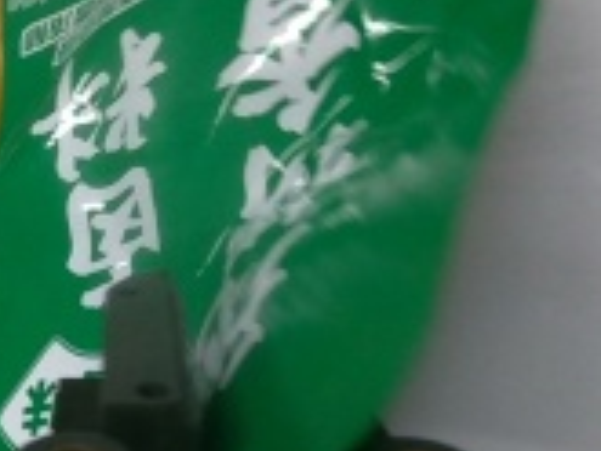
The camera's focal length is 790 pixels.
Find the distance between the surface at (56, 365) and the camera. In meters, please. Answer: 0.120 metres.
the depth at the surface at (526, 321) (meters)? Answer: 0.120 metres.
How far is the surface at (526, 321) to the surface at (9, 125) (meters)? Answer: 0.104 metres.
Could you figure out which of the surface at (537, 161) and the surface at (34, 118) is farther away? Answer: The surface at (34, 118).
Give me the depth of the surface at (34, 198). In meters, please. Answer: 0.143 metres.
how far between the surface at (56, 365) and the surface at (34, 198)
In meters, please. Answer: 0.037 metres.
